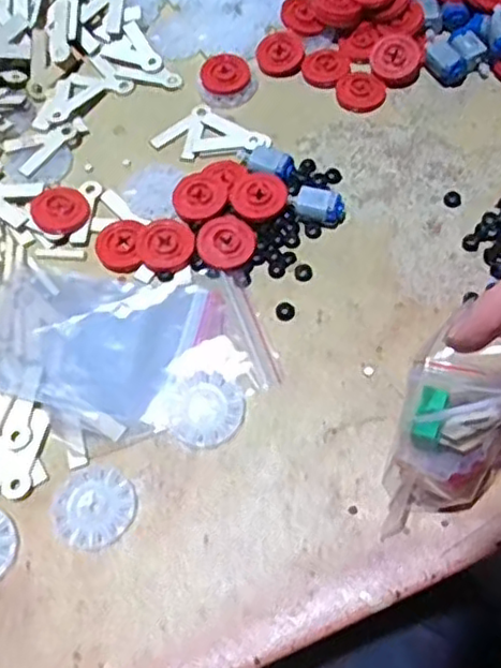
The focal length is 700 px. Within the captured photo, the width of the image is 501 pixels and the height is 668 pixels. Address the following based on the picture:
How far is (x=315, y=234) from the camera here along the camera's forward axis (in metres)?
0.413

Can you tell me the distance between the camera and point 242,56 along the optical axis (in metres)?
0.477

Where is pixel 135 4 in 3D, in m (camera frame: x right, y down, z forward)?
(-0.078, -0.229, 0.496)

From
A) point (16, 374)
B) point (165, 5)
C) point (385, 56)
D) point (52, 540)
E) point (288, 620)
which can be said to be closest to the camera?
point (288, 620)

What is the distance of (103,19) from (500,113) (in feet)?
0.913

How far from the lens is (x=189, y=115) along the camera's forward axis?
46.1cm

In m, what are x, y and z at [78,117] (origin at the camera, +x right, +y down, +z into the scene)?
(-0.110, -0.141, 0.469)

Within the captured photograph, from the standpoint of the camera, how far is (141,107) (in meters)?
0.472

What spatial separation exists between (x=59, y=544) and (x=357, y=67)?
344 millimetres

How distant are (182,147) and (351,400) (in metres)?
0.200

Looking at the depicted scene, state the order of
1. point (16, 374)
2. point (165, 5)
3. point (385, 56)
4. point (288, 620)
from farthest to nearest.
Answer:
1. point (165, 5)
2. point (385, 56)
3. point (16, 374)
4. point (288, 620)

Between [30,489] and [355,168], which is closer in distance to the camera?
[30,489]

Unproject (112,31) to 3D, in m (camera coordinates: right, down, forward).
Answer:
(-0.093, -0.208, 0.493)

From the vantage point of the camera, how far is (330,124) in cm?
44.9

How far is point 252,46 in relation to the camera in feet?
1.567

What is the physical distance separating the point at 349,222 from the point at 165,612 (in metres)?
0.234

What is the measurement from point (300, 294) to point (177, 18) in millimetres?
236

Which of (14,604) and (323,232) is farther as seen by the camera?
(323,232)

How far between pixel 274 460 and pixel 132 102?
10.35 inches

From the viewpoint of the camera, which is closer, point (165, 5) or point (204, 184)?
point (204, 184)

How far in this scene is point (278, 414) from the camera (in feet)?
1.212

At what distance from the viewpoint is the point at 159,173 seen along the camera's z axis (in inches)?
17.43

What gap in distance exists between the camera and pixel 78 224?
43.0cm
